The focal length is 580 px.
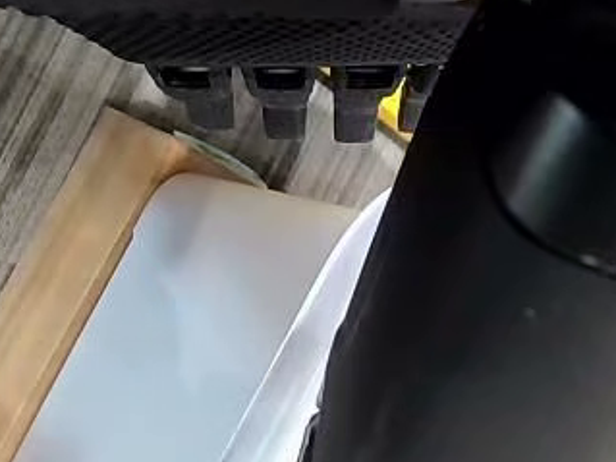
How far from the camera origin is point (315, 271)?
34.3cm

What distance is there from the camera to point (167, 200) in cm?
51.2

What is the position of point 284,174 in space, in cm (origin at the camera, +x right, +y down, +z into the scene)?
(-3.1, -7.6, 77.7)

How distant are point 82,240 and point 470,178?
55.8 centimetres

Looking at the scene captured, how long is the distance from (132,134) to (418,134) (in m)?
0.528

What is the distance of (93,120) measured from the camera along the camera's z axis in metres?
0.618

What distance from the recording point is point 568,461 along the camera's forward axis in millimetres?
87

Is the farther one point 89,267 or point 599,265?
point 89,267

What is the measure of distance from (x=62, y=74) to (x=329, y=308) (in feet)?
1.399

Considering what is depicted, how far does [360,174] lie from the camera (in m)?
0.844

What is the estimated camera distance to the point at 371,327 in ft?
0.306

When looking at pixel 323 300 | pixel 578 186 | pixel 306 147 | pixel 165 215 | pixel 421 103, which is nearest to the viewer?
pixel 578 186

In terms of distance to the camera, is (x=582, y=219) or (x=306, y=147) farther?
(x=306, y=147)

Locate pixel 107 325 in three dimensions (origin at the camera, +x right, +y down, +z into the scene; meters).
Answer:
(-0.172, 0.080, 0.519)

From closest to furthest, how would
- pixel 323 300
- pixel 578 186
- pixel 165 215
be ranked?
pixel 578 186 < pixel 323 300 < pixel 165 215

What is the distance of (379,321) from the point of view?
9.2 centimetres

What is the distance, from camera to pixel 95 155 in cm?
60.0

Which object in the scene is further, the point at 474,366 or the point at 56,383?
the point at 56,383

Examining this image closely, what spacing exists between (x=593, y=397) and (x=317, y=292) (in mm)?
242

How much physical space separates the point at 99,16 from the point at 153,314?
42.0 cm

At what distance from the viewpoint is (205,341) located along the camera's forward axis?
40.3 cm

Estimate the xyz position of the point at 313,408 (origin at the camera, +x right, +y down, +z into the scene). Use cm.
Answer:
(0.3, 8.4, 28.8)
